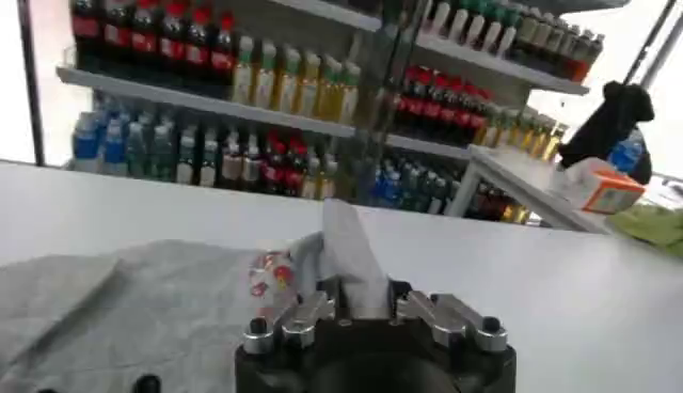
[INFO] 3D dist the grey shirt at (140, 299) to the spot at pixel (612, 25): 8.9 feet
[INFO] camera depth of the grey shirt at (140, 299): 0.9 feet
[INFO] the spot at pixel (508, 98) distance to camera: 5.9 feet
